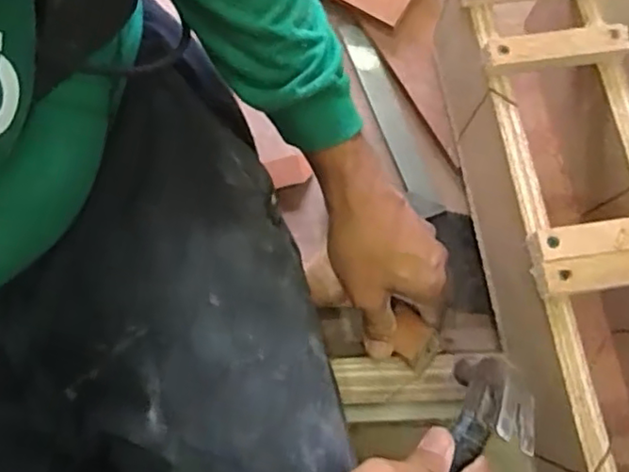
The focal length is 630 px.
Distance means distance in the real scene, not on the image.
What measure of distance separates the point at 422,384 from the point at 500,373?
0.363 feet

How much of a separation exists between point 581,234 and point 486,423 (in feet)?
0.444

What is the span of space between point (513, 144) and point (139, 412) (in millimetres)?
309

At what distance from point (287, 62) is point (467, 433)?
0.264m

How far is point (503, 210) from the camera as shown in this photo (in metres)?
0.517

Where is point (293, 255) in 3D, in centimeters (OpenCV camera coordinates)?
(-1.6, 1.3, 47.3)

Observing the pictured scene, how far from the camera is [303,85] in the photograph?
0.396 m

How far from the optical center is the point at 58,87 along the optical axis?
14.30 inches

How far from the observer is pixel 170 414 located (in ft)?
1.357

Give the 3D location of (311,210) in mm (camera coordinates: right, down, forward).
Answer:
(-3, -25, 582)

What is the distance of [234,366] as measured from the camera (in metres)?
0.413

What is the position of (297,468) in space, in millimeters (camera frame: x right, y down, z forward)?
(-11, 145, 415)

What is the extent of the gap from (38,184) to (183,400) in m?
0.162

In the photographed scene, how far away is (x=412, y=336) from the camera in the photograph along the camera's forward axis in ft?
1.668

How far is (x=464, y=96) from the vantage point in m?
0.527

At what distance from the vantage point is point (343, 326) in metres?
0.566

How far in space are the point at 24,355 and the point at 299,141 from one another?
231 mm

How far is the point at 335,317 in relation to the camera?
1.862ft
